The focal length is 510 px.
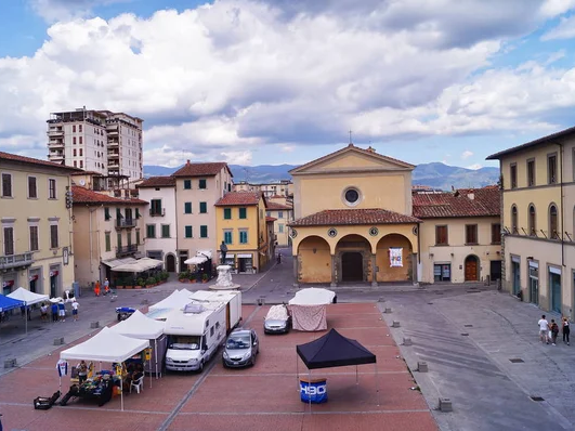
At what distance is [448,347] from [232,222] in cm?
3191

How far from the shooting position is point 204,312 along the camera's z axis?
856 inches

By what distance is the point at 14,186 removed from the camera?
33.8 meters

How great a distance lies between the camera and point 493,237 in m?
42.9

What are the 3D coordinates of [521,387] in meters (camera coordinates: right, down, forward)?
(8.34, 6.12, 18.14)

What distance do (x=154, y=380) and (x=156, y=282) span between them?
27.2 metres

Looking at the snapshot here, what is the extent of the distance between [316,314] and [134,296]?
19.1 metres

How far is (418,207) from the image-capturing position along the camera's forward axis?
45.1m

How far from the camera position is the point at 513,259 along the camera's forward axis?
3638 cm

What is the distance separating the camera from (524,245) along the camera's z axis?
112ft

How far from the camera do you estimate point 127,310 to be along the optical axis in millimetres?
30361

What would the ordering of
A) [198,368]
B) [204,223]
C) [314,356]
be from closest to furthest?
[314,356], [198,368], [204,223]

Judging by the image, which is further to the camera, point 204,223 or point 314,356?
point 204,223

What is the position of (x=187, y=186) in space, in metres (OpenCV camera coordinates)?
(-10.41, -3.00, 52.84)

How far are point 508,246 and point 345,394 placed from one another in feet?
79.9

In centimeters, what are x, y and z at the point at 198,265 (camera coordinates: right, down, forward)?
(-895, 507, 5095)

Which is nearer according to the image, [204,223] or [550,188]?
[550,188]

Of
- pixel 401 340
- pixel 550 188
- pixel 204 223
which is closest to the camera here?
pixel 401 340

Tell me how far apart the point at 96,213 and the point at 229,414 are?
107 feet

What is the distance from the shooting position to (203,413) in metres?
16.2

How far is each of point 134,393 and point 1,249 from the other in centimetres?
1965

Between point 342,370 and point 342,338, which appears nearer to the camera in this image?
point 342,338

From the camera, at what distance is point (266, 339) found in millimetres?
25959
